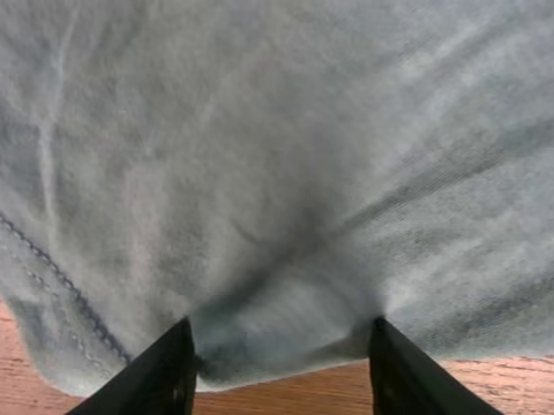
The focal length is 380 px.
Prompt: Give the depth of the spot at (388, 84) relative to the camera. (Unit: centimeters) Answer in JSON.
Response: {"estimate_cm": 7.7}

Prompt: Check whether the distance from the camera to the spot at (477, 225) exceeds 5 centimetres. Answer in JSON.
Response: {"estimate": true}

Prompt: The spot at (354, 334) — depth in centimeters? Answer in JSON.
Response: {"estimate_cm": 9.6}

